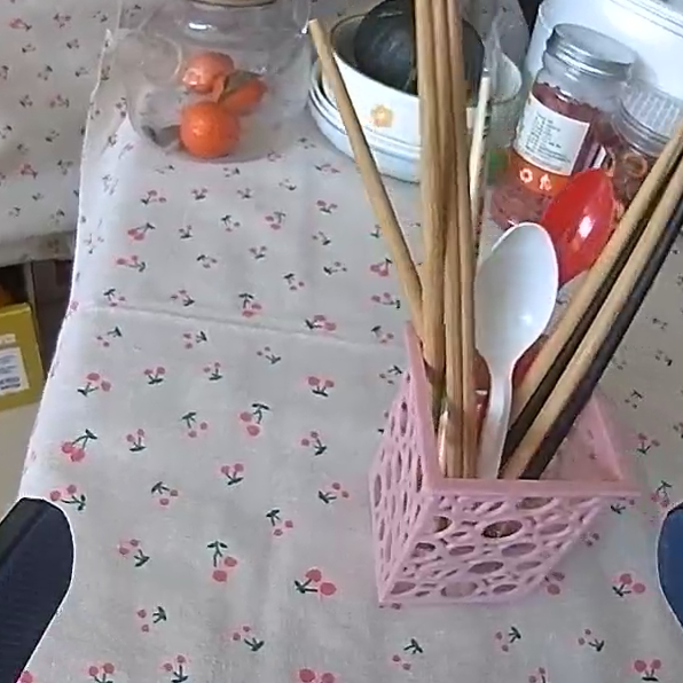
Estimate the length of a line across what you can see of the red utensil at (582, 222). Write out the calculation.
Real size ≈ 3.4 cm
Opposite edges: (569, 178), (594, 261)
Size in pixels = sqrt((594 - 569)^2 + (261 - 178)^2) = 87 px
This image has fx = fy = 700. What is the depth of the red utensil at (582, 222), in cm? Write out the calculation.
Depth = focal length * real size / size in pixels = 700 * 3.4 / 87 = 27.4 cm
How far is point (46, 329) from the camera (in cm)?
65.6
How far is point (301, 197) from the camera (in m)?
0.478
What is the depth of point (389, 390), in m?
0.375
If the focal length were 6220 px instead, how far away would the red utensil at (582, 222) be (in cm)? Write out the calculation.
Depth = focal length * real size / size in pixels = 6220 * 3.4 / 87 = 243.1 cm
